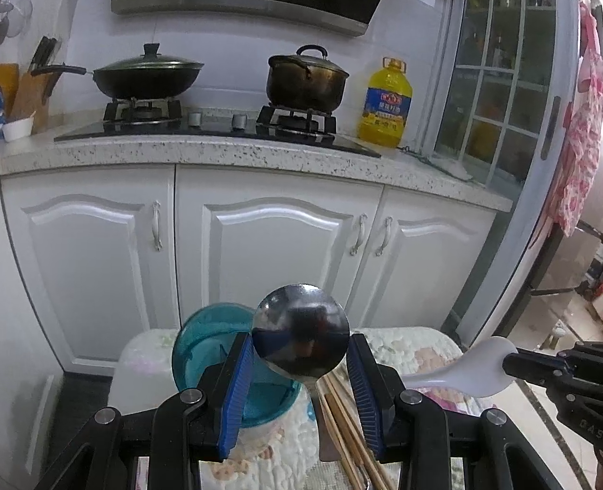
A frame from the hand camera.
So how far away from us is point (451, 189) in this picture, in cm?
65.7 cm.
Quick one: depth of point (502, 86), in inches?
29.2 in.
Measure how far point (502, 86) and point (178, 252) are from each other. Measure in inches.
44.9 in.
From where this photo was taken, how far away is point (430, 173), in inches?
26.1 in.
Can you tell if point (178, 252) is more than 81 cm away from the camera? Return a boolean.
False
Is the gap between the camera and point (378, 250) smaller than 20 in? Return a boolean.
False
